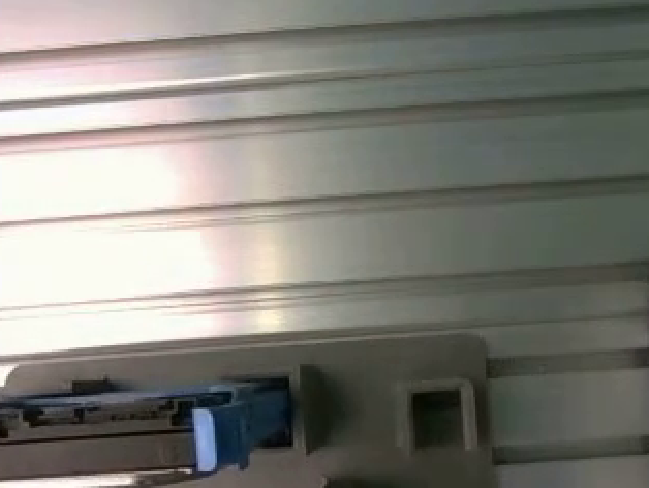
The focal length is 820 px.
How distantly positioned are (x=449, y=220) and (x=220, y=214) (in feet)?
0.344

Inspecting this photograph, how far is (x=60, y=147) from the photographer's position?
39.6 cm

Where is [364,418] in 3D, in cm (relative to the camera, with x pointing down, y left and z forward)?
(7.8, -1.8, 35.9)

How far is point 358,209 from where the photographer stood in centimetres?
37.8

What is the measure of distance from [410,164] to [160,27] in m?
0.132

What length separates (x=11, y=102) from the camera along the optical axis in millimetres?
401

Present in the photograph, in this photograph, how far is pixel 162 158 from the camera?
390mm

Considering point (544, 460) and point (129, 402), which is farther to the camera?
point (544, 460)

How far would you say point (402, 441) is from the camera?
0.322 m

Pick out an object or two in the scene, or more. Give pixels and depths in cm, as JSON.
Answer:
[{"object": "ribbed metal table", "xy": [464, 106], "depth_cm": 38.0}, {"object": "disk", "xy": [77, 435], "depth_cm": 22.1}]

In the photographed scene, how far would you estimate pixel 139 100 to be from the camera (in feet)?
1.297

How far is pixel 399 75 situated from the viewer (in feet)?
1.262

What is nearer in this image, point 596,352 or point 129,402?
point 129,402

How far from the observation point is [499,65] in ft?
1.249

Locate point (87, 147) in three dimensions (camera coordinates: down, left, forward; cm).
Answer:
(-4.3, 10.8, 39.5)

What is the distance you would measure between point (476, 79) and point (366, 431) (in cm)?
16.8

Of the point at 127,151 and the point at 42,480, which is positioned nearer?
the point at 42,480

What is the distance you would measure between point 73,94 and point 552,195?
0.740 feet
